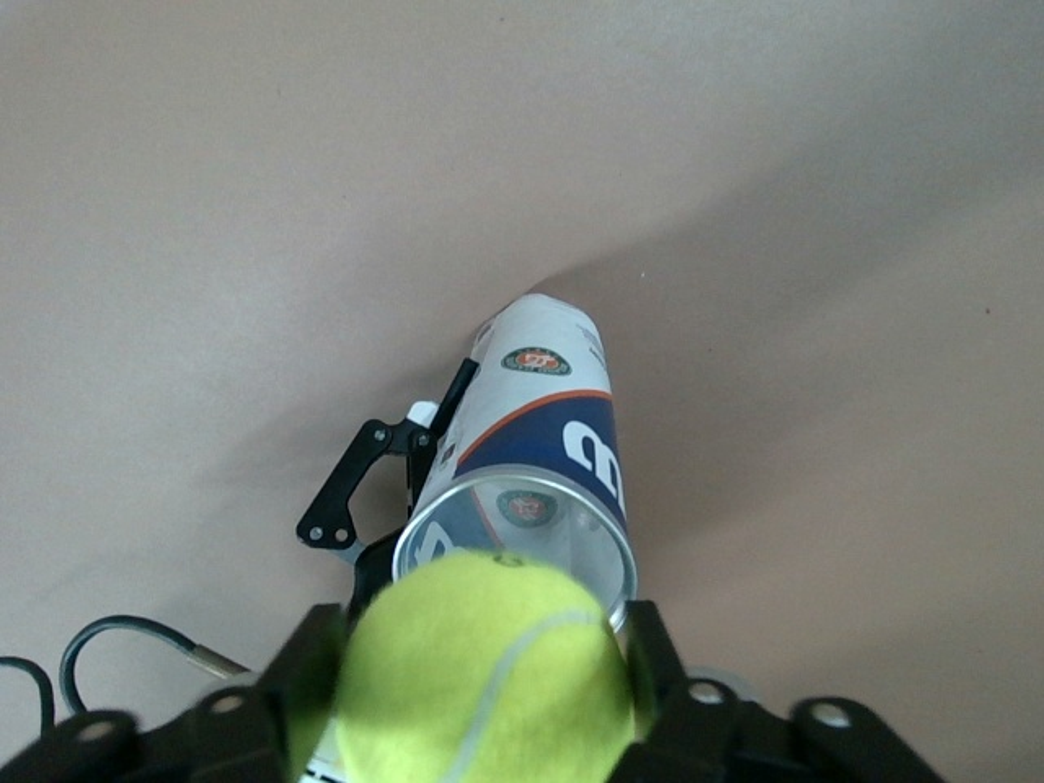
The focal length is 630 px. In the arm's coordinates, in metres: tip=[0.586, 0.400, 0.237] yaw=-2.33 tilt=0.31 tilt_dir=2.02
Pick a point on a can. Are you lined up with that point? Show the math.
Can: pixel (524, 480)
Going straight down, the gripper lands at: (499, 554)
Error right in the picture ~ 0.007 m
Error up in the picture ~ 0.025 m
Picture right, in the arm's axes = (cos(yaw), sin(yaw)) = (cos(-2.33), sin(-2.33)) = (-0.688, -0.725)
Picture up, in the arm's axes = (-sin(yaw), cos(yaw)) = (0.725, -0.688)
Move = error right * picture right + error up * picture up = 0.007 * (-0.688, -0.725) + 0.025 * (0.725, -0.688) = (0.013, -0.022) m
Goal = tip + move = (0.586, 0.400) + (0.013, -0.022) = (0.599, 0.378) m
Length of the move = sqrt(0.013**2 + (-0.022)**2) = 0.026 m
Lined up (within 0.02 m)? 0.026 >= 0.02, so no
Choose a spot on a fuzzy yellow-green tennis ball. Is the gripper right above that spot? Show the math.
Fuzzy yellow-green tennis ball: pixel (483, 672)
Going straight down, the gripper lands at: (499, 554)
Error right in the picture ~ 0.005 m, after correcting for the viewing angle (in raw pixels, the point is left of the landing spot)
Error up in the picture ~ 0.018 m, after correcting for the viewing angle (in raw pixels, the point is below the landing spot)
Picture right, in the arm's axes = (cos(yaw), sin(yaw)) = (cos(-2.33), sin(-2.33)) = (-0.688, -0.725)
Picture up, in the arm's axes = (-sin(yaw), cos(yaw)) = (0.725, -0.688)
Move = error right * picture right + error up * picture up = 0.005 * (-0.688, -0.725) + 0.018 * (0.725, -0.688) = (0.010, -0.016) m
Goal = tip + move = (0.586, 0.400) + (0.010, -0.016) = (0.596, 0.384) m
Length of the move = sqrt(0.010**2 + (-0.016)**2) = 0.019 m
Lined up (within 0.02 m)? 0.019 < 0.02, so yes
